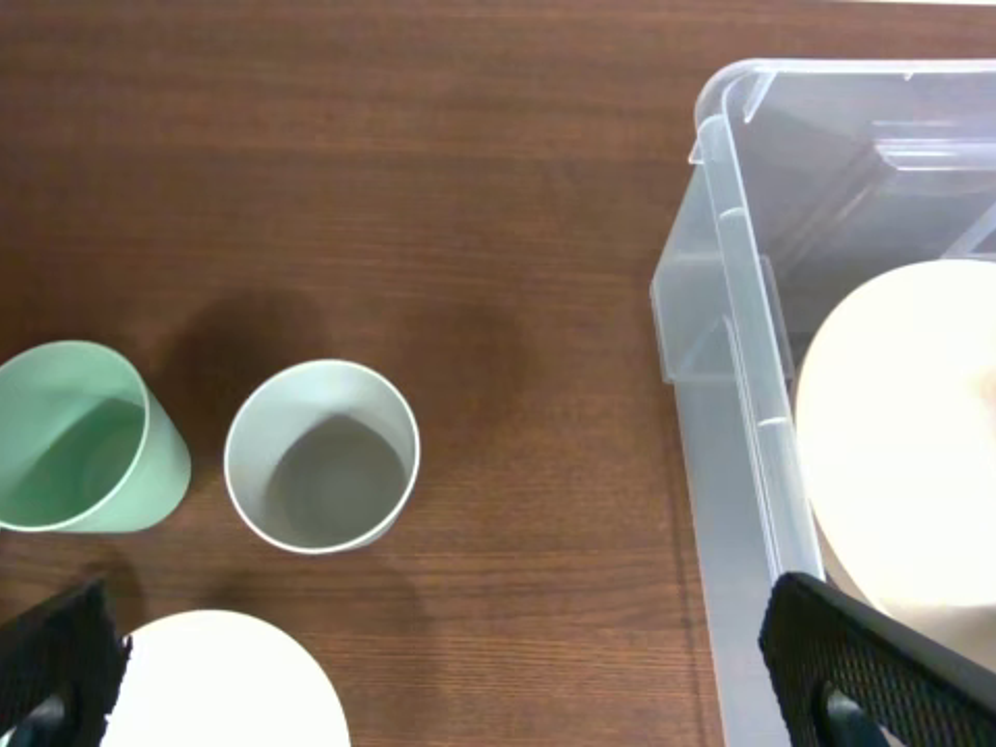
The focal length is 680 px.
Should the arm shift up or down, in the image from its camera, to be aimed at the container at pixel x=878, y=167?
up
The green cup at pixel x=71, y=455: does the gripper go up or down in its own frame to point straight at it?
down
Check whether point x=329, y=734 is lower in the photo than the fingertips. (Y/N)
Y
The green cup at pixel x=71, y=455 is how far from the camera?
32.9 centimeters
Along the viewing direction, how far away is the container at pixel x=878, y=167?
31.1 centimeters
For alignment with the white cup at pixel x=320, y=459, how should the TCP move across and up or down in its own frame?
left by 6.7 centimeters, down by 12.0 centimeters
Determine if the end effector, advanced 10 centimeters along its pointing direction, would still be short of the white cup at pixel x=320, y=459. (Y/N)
Y
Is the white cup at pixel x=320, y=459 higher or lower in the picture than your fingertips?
higher
